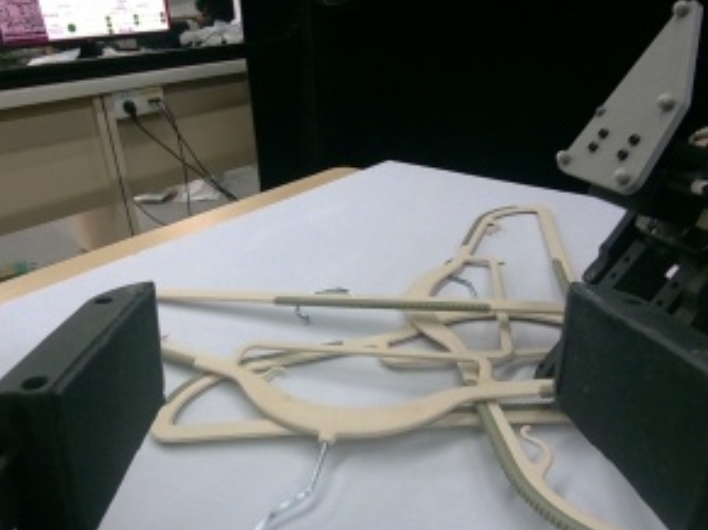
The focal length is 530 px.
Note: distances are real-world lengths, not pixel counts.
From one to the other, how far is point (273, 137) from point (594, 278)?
1.35 m

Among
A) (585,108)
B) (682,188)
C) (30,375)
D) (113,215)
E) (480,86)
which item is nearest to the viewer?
(30,375)

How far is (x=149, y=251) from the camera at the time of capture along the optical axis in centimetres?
50.9

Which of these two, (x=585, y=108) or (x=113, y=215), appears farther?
(x=113, y=215)

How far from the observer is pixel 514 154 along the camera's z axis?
113.0 cm

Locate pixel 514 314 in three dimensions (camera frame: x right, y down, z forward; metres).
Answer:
(0.110, 0.035, 0.372)

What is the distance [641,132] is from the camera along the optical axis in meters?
0.23

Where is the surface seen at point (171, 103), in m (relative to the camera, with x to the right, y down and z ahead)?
(-0.595, -0.527, 1.677)

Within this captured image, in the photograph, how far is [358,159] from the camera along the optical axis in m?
1.49

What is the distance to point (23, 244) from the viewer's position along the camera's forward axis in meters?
2.03

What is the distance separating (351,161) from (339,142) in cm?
7.0

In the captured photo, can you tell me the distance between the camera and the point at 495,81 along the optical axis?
1113 millimetres

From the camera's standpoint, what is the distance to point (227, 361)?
335 mm

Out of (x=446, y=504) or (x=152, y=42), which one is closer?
(x=446, y=504)

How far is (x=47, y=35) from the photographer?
5.449 feet

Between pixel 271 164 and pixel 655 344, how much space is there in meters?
1.55

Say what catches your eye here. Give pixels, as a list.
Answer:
- hangers (336, 404)

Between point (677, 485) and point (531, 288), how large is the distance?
14.12 inches
